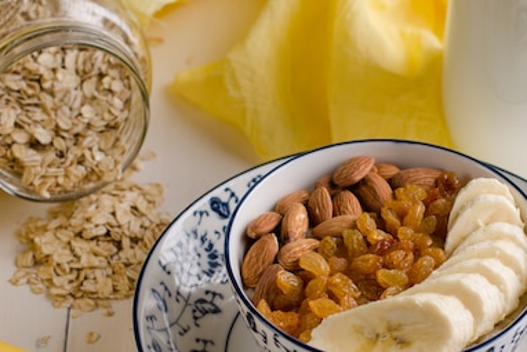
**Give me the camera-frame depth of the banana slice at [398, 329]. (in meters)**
0.642 meters

